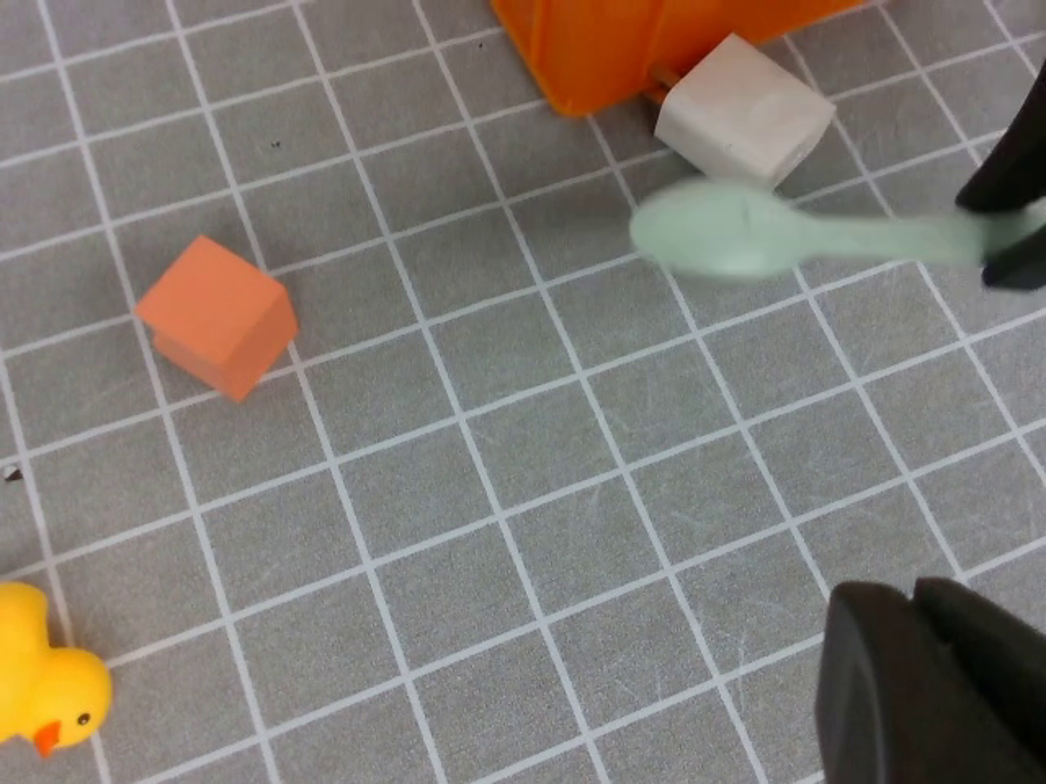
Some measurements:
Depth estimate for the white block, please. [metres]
Relative to the camera, the white block sits at a depth of 0.410 m.
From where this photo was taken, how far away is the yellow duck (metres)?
Looking through the camera, the yellow duck is about 0.293 m away.
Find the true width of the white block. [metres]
A grasp on the white block requires a jaw opening of about 0.060 m.
